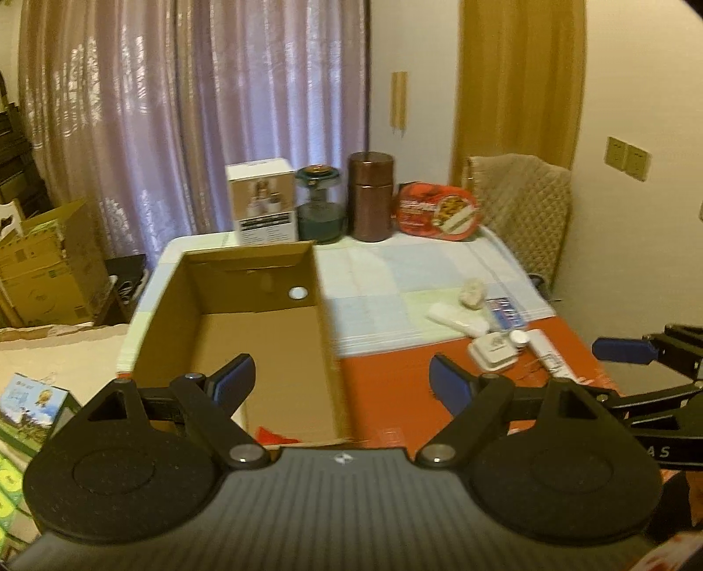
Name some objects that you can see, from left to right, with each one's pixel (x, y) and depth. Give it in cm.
- white product box: [262, 193], 62.7 cm
- open cardboard box: [266, 302], 53.8 cm
- brown metal canister: [371, 174], 67.4 cm
- red food package: [425, 210], 74.8 cm
- white plastic tube: [461, 320], 51.1 cm
- beige quilted chair: [525, 200], 83.4 cm
- white remote control: [539, 343], 45.1 cm

